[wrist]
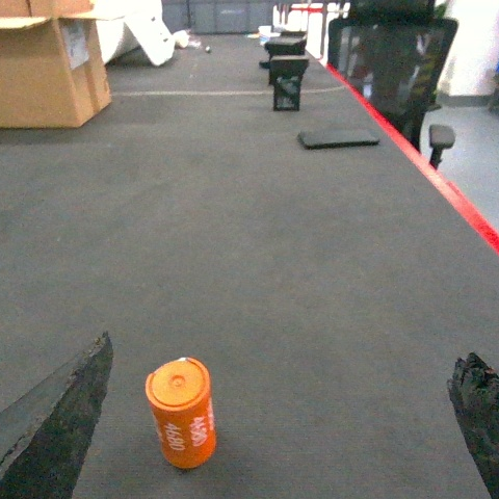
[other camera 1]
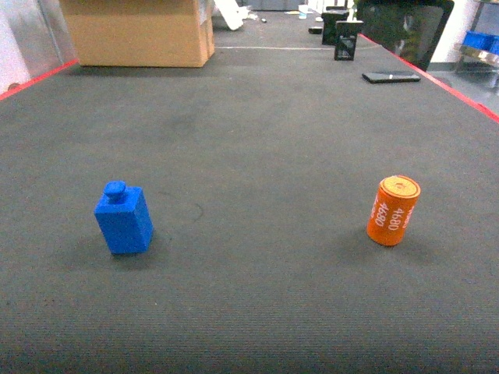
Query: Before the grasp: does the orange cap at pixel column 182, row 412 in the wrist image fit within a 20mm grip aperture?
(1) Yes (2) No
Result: 2
